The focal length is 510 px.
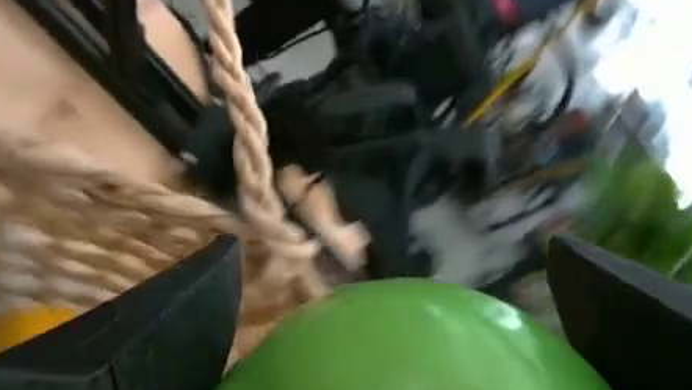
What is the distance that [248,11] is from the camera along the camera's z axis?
2.544ft

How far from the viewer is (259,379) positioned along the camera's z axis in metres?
0.074

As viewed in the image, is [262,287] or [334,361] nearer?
[334,361]

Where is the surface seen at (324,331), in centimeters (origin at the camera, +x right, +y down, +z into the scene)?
(-0.3, 2.0, 7.6)

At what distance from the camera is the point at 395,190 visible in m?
0.272

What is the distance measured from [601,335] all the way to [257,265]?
0.120 m

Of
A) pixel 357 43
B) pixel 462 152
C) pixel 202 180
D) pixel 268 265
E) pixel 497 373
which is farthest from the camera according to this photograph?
pixel 202 180

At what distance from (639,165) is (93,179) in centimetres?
42.3

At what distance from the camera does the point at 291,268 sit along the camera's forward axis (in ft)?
0.593

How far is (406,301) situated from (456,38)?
30.5 cm

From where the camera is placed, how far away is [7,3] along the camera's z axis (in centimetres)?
39.0

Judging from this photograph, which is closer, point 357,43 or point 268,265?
point 268,265

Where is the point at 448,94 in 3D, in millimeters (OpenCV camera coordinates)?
(74, -73, 363)

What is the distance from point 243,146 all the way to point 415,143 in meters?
0.129

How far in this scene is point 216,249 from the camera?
9.7 centimetres

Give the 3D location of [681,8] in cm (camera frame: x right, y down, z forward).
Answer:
(276.8, -153.3, 401.1)

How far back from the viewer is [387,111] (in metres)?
0.273

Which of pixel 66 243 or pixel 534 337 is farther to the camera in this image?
pixel 66 243

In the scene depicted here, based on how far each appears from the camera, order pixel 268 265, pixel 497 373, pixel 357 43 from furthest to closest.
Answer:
1. pixel 357 43
2. pixel 268 265
3. pixel 497 373

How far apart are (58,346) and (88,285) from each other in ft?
0.823

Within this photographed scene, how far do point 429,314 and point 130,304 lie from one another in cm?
4.4

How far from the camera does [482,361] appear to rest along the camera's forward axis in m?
0.070

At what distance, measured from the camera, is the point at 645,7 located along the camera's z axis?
14.124ft
